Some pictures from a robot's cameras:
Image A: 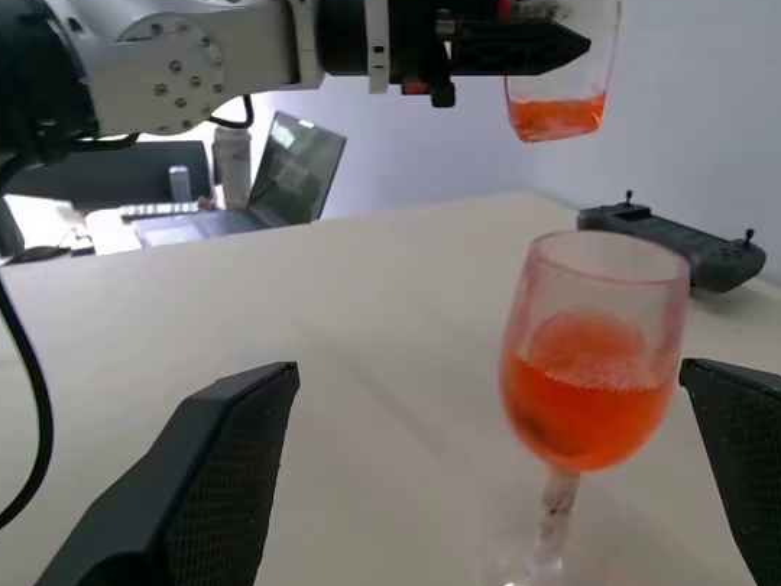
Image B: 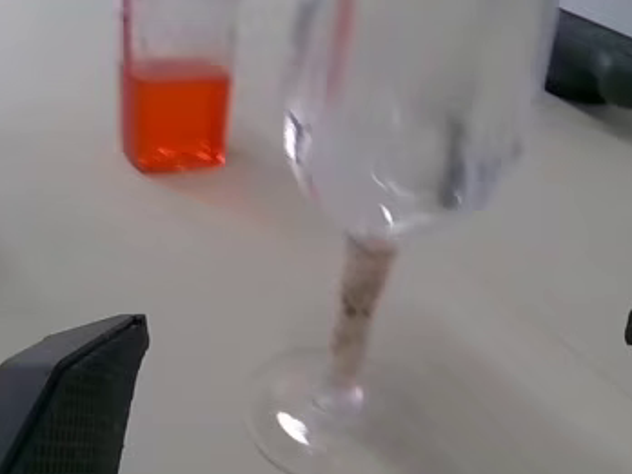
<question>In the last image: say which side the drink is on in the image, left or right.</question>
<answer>left</answer>
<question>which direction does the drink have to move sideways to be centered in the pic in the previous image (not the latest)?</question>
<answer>left</answer>
